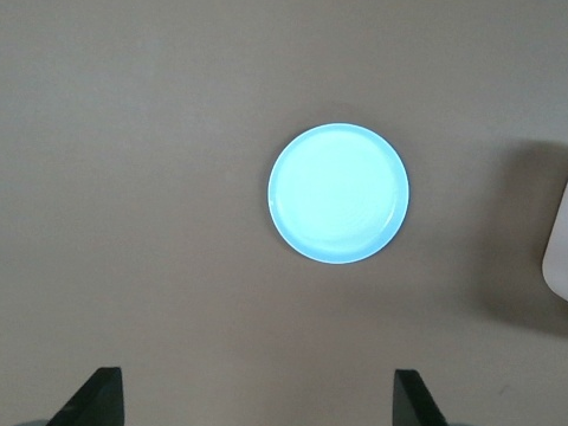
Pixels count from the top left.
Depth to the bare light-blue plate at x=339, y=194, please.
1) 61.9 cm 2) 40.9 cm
1)
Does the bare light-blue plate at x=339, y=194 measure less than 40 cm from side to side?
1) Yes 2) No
1)
